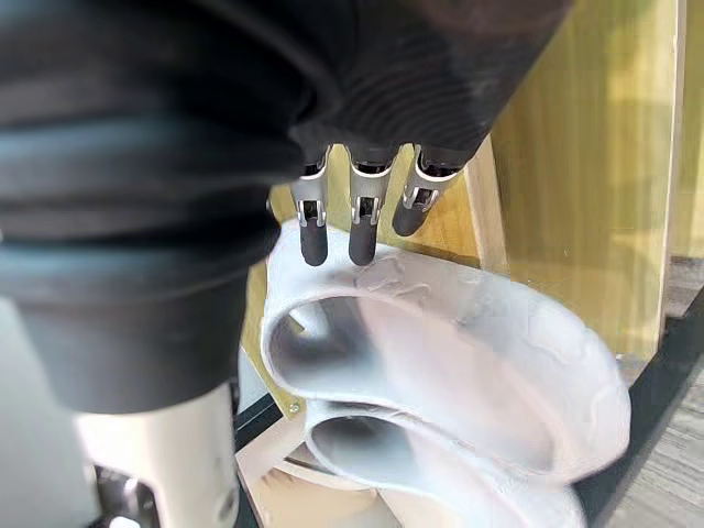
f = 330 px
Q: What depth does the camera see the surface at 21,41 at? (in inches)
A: 1.3
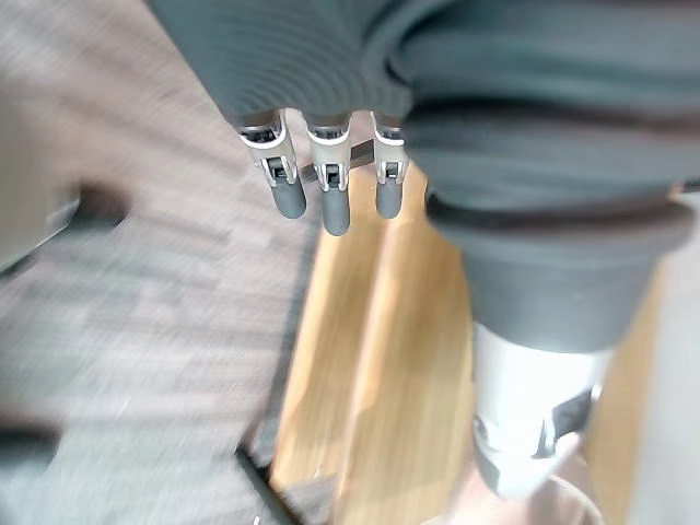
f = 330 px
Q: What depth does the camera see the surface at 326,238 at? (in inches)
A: 22.6
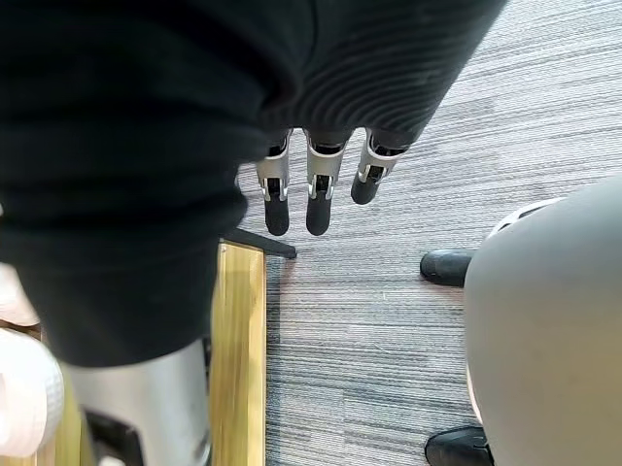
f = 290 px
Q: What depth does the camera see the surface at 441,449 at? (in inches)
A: 19.1
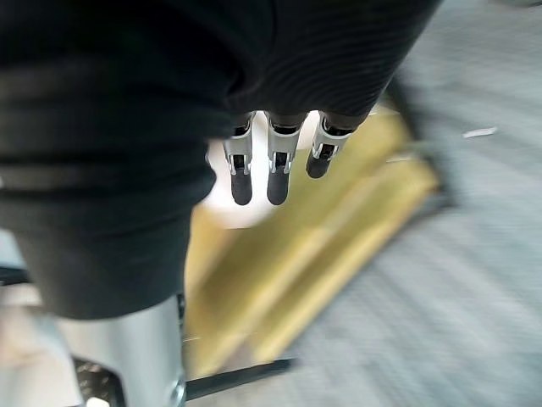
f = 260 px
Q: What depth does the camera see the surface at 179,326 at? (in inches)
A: 2.7
